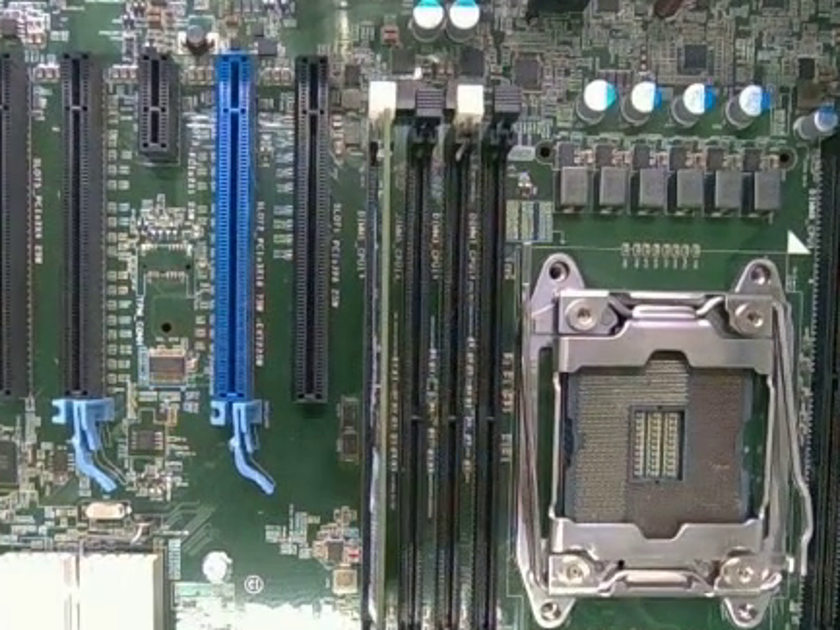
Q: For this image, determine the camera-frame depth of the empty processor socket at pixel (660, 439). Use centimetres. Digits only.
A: 20.9
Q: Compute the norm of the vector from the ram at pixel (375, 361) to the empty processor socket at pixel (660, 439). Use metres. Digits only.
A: 0.081
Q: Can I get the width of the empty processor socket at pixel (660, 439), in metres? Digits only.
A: 0.049
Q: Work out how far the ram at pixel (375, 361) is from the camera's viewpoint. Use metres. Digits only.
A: 0.208
